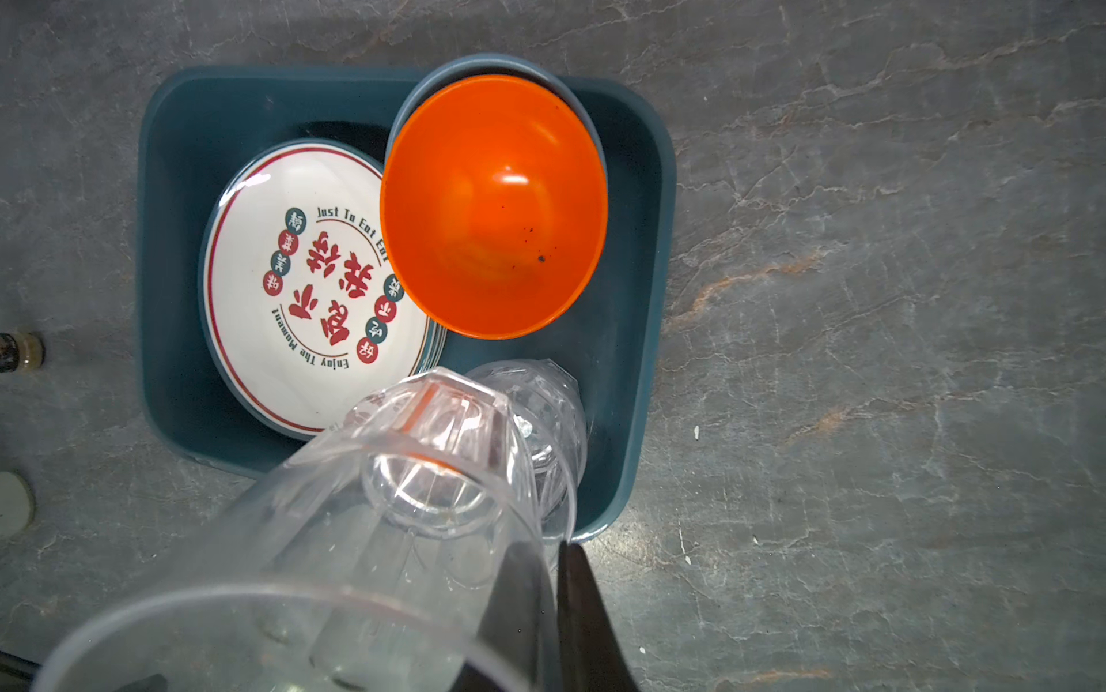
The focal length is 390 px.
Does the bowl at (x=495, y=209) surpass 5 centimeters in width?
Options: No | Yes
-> Yes
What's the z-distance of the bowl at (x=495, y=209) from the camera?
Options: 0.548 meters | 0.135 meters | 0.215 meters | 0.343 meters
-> 0.215 meters
